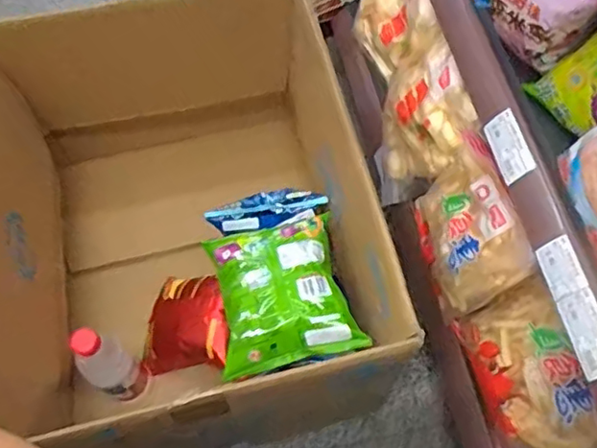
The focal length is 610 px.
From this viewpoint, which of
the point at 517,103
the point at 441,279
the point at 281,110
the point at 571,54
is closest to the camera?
the point at 571,54

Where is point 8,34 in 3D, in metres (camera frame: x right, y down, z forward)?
(-0.402, -0.263, 0.851)

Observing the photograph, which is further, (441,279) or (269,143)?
(269,143)

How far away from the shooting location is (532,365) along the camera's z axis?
69.6 cm

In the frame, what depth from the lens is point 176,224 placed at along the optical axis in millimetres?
1152

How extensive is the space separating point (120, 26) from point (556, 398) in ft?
2.48

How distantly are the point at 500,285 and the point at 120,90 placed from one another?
2.184 ft

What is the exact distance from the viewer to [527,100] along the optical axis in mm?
654

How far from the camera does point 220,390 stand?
0.58 m

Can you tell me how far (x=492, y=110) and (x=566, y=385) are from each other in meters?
0.32

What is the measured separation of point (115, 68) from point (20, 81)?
141 millimetres

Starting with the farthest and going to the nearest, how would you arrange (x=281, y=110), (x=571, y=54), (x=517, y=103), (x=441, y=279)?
(x=281, y=110) > (x=441, y=279) > (x=517, y=103) > (x=571, y=54)

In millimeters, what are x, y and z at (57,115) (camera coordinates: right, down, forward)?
(-396, -178, 1010)

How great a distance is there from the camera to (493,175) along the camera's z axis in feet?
2.25

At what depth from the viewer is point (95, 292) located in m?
1.01

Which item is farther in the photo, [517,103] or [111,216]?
[111,216]

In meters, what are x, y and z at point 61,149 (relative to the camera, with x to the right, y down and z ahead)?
(-0.413, -0.131, 1.075)

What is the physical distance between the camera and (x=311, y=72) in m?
1.04

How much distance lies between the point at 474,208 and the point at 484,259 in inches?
2.52

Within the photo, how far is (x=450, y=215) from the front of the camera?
768 mm

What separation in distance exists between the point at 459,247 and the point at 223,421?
339 millimetres

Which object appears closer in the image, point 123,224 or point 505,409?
point 505,409

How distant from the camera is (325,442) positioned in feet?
2.92
